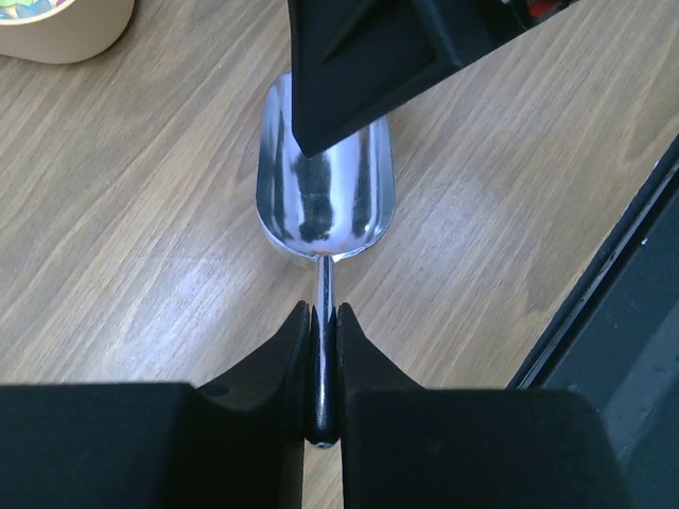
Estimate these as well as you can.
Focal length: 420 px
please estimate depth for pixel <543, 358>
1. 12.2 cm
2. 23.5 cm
2. 23.5 cm
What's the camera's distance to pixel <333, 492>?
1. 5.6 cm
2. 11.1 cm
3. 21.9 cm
3. 21.9 cm
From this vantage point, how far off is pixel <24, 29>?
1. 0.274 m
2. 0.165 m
2. 0.165 m
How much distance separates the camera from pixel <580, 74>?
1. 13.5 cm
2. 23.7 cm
2. 23.7 cm
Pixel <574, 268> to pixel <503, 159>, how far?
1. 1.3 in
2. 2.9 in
2. 2.9 in
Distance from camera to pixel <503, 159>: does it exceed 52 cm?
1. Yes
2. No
2. No
